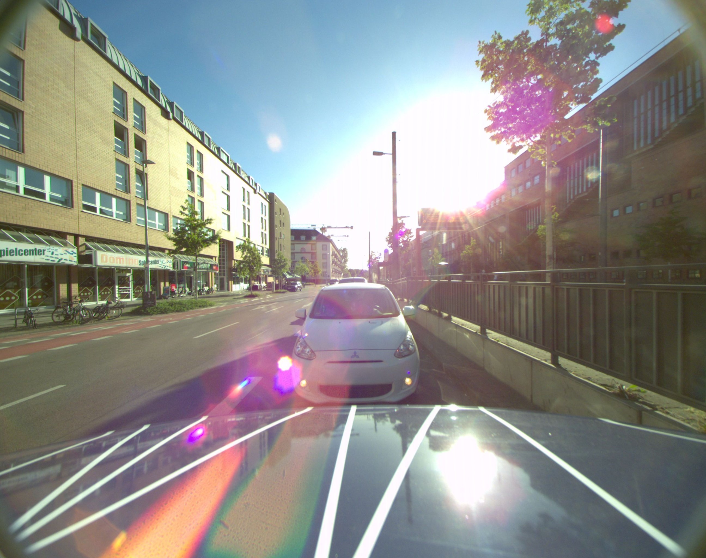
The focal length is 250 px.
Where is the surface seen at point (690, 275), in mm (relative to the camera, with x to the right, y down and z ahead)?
(27220, -510, 20073)

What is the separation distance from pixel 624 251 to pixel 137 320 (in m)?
40.5

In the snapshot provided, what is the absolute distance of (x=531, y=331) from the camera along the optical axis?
280 cm

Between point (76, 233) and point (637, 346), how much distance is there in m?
24.0

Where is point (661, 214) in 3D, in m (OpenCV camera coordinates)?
(27.02, -5.89, 21.79)

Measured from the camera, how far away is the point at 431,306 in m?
6.54

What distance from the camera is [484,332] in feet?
12.5

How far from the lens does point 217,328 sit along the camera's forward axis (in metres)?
9.47

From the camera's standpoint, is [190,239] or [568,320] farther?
[190,239]

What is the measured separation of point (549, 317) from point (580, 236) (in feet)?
123

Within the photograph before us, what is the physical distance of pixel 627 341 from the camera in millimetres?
1815

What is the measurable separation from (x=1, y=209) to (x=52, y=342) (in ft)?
34.1

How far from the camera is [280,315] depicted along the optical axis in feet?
41.2

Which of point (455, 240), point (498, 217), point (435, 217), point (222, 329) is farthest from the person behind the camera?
point (455, 240)

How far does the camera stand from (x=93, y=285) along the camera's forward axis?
680 inches

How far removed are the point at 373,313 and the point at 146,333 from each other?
354 inches

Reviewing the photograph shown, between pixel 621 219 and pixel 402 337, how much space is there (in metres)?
35.0

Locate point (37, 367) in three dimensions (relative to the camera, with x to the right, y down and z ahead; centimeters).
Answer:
(-692, 187, 541)

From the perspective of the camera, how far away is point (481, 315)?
12.8 feet

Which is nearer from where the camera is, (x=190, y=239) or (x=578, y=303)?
(x=578, y=303)

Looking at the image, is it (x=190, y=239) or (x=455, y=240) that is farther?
(x=455, y=240)

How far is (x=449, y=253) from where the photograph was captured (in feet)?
237

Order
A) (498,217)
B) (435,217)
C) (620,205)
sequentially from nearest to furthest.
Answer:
1. (435,217)
2. (620,205)
3. (498,217)
